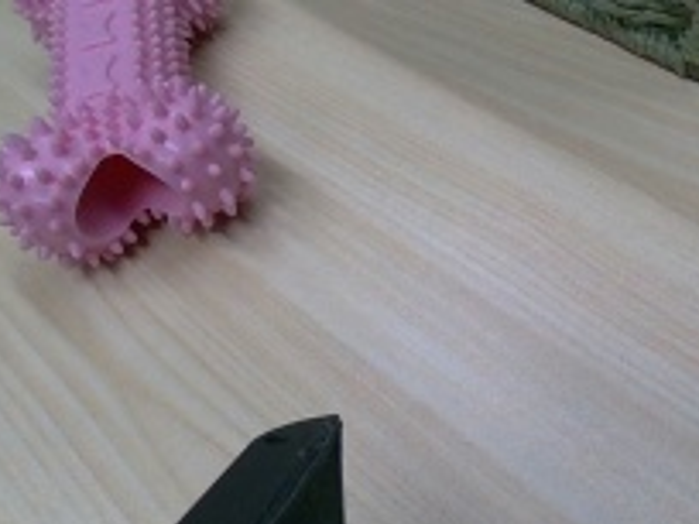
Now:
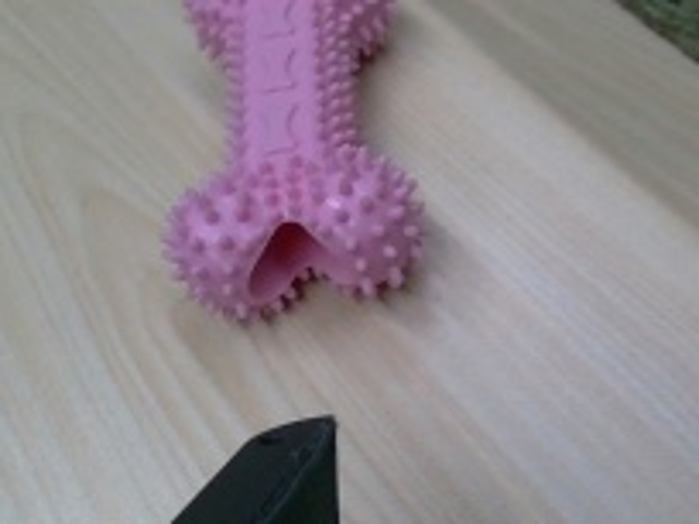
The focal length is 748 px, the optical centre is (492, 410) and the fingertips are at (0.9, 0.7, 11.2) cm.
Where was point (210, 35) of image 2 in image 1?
[40, 22]
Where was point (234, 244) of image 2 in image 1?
[53, 178]
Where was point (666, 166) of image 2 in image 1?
[493, 83]
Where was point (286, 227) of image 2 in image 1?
[110, 162]
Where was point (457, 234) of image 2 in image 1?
[297, 168]
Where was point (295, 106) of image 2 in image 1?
[114, 57]
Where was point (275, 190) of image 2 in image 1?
[94, 126]
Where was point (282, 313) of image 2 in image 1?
[125, 258]
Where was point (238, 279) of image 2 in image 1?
[63, 213]
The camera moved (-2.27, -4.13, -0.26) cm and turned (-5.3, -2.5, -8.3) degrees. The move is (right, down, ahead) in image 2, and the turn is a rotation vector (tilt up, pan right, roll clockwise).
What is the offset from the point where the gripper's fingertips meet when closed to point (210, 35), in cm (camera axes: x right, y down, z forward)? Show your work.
Match in image 1: (40, 22)
Lens distortion: small
Corrected for the turn = (40, 22) rotated by (5.3, 2.5, 8.3) degrees = (126, -122)
Shift in y = -122 - 35 = -157 px
Pixels from centre = -122 - 410 = -532 px
Depth = (focal length × move down - pixels from centre × move ahead) / shift = (748 × (-4.13) - (-532) × (-0.26)) / (-157) = (-3089.24 - 138.32) / (-157) = -3227.56 / (-157) = 20.6 cm
Right of the camera = (x - centre x) × depth / focal length = (210 - 492) × 20.6 / 748 = -7.8 cm
Down from the camera = (y - centre y) × depth / focal length = (35 - 410) × 20.6 / 748 = -10.3 cm
Offset = (right, down, depth) - fingertips = (-7.8, -10.3, 20.6) - (0.9, 0.7, 11.2) = (-8.7, -11.0, 9.4) cm
Between the fingers? no
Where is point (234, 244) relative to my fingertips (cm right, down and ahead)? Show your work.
Match in image 1: (53, 178)
Lens distortion: small
Corrected for the turn = (53, 178) rotated by (5.3, 2.5, 8.3) degrees = (124, 46)
Shift in y = 46 - 244 = -198 px
Pixels from centre = 46 - 410 = -364 px
Depth = (focal length × move down - pixels from centre × move ahead) / shift = (748 × (-4.13) - (-364) × (-0.26)) / (-198) = (-3089.24 - 94.64) / (-198) = -3183.88 / (-198) = 16.1 cm
Right of the camera = (x - centre x) × depth / focal length = (234 - 492) × 16.1 / 748 = -5.6 cm
Down from the camera = (y - centre y) × depth / focal length = (244 - 410) × 16.1 / 748 = -3.6 cm
Offset = (right, down, depth) - fingertips = (-5.6, -3.6, 16.1) - (0.9, 0.7, 11.2) = (-6.5, -4.3, 4.9) cm
Between the fingers? no
